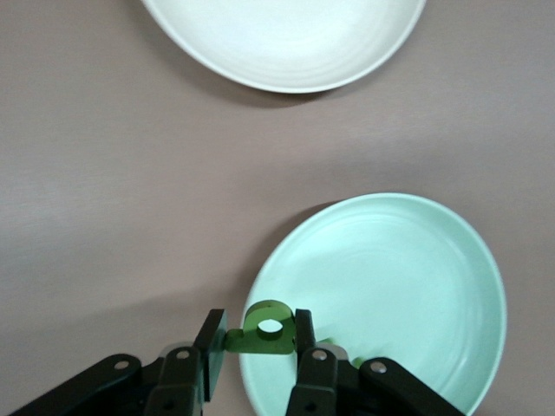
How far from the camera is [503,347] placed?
260mm

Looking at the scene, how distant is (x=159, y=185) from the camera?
0.227 metres

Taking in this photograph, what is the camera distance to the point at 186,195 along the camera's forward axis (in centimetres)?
23.1

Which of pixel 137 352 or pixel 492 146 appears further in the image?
pixel 492 146

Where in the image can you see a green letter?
[269,330]

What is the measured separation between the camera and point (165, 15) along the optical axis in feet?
0.634

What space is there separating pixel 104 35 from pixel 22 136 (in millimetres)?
83

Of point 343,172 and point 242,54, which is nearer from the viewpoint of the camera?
point 242,54

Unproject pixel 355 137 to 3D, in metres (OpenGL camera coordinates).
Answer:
(0.055, 0.055, -0.249)

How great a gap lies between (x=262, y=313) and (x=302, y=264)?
0.091 metres

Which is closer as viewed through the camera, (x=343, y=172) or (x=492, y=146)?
(x=343, y=172)

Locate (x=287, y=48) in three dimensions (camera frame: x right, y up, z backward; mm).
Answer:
(5, 112, -230)

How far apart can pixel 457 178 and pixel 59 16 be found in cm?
30.2

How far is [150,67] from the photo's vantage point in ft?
0.726

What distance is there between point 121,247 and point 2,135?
10.0 cm

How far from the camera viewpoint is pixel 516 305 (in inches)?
11.19

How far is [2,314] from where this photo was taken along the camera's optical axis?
0.216m

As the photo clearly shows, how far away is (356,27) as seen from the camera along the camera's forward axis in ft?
0.781
